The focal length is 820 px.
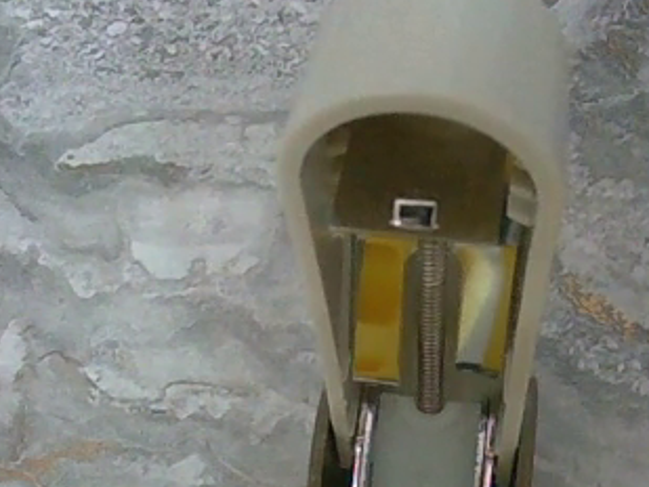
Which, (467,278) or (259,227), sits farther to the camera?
(259,227)

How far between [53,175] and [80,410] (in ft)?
0.129

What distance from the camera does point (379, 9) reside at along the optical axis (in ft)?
0.194

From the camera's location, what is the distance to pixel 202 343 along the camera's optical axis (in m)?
0.131

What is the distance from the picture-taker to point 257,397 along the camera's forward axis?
12.7cm

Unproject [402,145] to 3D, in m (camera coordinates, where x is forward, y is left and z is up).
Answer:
(0.063, -0.006, 0.007)

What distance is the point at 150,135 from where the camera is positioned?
0.139 meters

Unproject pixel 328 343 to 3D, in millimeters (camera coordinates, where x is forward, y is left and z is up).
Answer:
(78, 0, -10)

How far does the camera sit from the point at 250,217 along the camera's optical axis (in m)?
0.133

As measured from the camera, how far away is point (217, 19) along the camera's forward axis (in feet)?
0.463

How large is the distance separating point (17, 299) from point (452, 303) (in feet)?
0.282

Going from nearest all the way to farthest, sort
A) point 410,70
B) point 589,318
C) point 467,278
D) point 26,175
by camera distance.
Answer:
1. point 410,70
2. point 467,278
3. point 589,318
4. point 26,175

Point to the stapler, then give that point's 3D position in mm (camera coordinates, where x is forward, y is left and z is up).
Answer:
(427,103), at (54, -7, 9)

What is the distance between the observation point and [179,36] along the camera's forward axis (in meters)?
0.142

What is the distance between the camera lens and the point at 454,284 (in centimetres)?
7.7

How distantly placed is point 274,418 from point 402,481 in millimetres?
33

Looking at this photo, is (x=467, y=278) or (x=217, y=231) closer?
(x=467, y=278)
